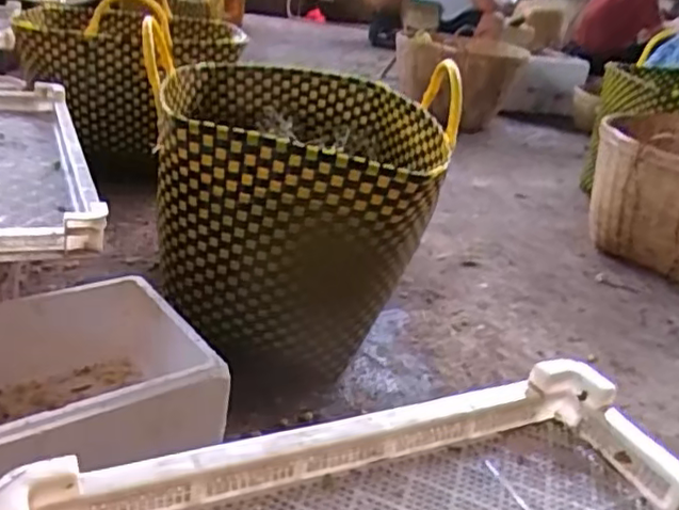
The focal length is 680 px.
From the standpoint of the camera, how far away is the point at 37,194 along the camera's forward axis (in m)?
1.197

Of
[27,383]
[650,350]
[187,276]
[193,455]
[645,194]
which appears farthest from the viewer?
[645,194]

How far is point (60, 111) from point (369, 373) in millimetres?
980

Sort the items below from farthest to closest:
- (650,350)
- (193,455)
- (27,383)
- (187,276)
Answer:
1. (650,350)
2. (187,276)
3. (27,383)
4. (193,455)

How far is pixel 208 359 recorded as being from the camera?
3.322 ft

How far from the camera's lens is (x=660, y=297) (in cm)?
191.6

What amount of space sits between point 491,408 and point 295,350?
63.9 cm

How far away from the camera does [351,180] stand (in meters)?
1.095

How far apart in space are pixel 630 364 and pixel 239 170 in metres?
1.018

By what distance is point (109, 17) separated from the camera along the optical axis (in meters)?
2.540

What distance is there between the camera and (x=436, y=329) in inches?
62.09

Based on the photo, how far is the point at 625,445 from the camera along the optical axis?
69.4 centimetres

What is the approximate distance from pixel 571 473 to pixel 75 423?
0.606 m

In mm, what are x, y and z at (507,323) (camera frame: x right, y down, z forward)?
(408, 169, 1679)

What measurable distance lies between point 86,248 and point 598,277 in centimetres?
150.7

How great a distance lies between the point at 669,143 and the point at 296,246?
1366mm

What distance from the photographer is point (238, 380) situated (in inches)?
51.14

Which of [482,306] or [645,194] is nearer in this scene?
[482,306]

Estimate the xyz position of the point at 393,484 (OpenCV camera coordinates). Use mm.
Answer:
(49, 210, 616)

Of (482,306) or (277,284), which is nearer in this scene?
(277,284)

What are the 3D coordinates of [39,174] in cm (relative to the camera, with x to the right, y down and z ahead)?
(-58.5, -15.8, 128.5)

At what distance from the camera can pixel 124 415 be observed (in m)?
0.918

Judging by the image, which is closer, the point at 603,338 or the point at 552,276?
the point at 603,338
